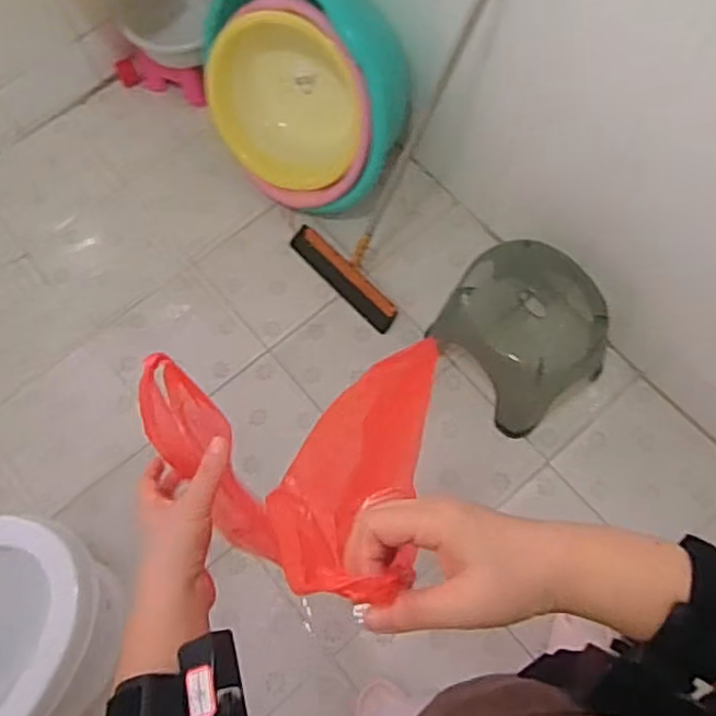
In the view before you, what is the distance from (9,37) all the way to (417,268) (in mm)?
1122

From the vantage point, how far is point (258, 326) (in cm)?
165.2

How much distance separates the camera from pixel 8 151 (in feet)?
5.83

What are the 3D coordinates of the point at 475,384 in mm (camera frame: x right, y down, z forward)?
(262, 60, 1521)

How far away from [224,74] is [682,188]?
3.400ft

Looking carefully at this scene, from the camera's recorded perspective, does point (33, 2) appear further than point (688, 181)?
Yes

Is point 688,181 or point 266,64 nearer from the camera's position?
point 688,181

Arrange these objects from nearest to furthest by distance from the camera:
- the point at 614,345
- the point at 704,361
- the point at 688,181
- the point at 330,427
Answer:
the point at 330,427
the point at 688,181
the point at 704,361
the point at 614,345

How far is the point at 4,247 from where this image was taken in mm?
1634

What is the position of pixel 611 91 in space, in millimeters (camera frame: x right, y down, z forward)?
(407, -428, 1097)

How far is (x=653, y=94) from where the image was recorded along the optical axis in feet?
3.43

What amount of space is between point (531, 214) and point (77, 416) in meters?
1.15

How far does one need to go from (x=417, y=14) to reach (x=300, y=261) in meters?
0.61

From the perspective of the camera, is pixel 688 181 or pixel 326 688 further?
pixel 326 688

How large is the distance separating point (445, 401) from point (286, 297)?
467 mm

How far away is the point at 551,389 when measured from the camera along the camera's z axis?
1309mm

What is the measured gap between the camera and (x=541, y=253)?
1.41m

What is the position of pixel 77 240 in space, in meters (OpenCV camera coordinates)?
(-0.689, -0.289, 1.678)

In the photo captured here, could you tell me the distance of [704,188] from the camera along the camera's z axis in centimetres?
108.9

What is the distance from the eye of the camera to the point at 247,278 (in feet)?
5.58

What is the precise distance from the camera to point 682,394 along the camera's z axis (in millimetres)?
1401

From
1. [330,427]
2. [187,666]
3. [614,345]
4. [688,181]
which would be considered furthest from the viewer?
[614,345]

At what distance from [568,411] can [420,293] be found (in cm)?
43.2
